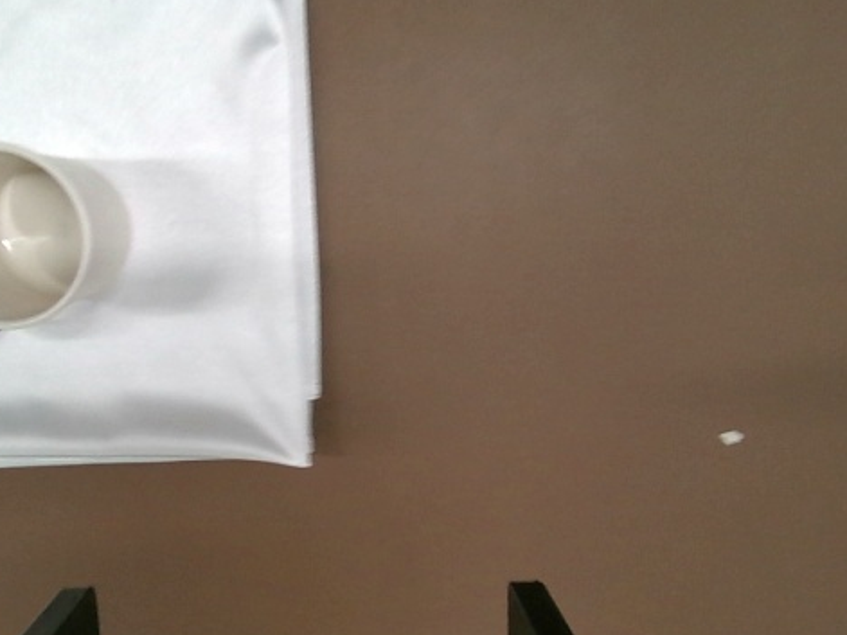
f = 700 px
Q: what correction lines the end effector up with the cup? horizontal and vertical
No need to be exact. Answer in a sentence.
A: It needs 8 inches left and 4 inches up.
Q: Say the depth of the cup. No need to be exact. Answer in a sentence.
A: The camera is 17 inches from the cup.
